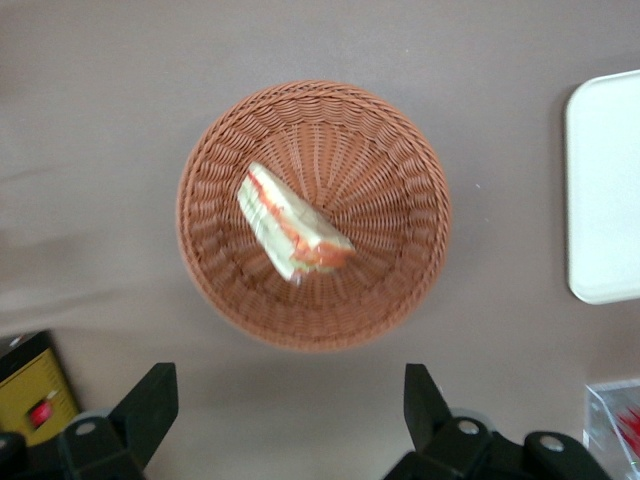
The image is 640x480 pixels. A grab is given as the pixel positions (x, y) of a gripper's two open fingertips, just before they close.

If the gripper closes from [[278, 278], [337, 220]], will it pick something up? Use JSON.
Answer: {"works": true}

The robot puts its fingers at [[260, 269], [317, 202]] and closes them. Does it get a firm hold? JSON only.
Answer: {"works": true}

